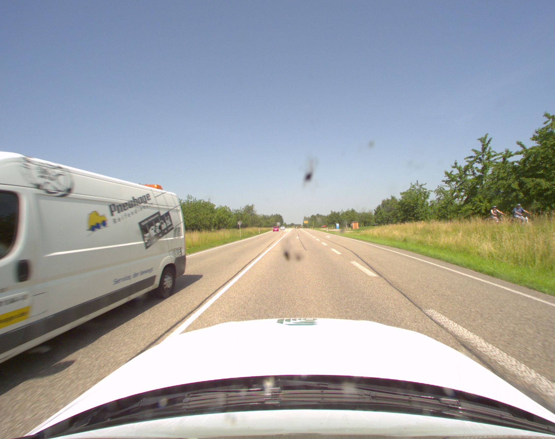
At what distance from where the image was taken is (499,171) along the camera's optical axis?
58.6 ft

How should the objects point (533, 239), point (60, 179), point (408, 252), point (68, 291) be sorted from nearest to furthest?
point (68, 291) → point (60, 179) → point (533, 239) → point (408, 252)

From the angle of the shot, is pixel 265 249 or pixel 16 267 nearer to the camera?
pixel 16 267

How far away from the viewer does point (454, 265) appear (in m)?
8.43

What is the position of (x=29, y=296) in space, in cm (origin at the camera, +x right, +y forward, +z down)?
(-260, 276, 80)

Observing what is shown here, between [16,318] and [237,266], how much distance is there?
25.0ft

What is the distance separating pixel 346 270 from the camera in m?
8.20

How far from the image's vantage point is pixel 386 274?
7.24m

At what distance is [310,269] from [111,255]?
611 centimetres

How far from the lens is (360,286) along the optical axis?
6.05 metres

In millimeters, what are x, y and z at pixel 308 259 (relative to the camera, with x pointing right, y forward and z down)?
(1448, 11203, 1823)

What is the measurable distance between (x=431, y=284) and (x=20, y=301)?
7.34 meters

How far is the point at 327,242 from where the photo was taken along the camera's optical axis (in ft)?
74.6

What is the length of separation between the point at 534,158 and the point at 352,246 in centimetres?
1371

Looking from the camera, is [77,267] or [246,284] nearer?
[77,267]

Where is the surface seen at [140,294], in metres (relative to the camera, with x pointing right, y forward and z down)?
(-2.53, 4.76, 1.38)

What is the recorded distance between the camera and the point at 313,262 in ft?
33.6

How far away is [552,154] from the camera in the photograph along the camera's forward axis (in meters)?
15.5

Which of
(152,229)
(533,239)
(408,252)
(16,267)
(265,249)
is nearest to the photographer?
(16,267)

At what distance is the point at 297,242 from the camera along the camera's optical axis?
22957mm

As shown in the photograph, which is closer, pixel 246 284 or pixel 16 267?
pixel 16 267

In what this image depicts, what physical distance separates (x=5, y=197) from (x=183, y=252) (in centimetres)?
340

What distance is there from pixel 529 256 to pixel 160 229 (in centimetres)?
1138
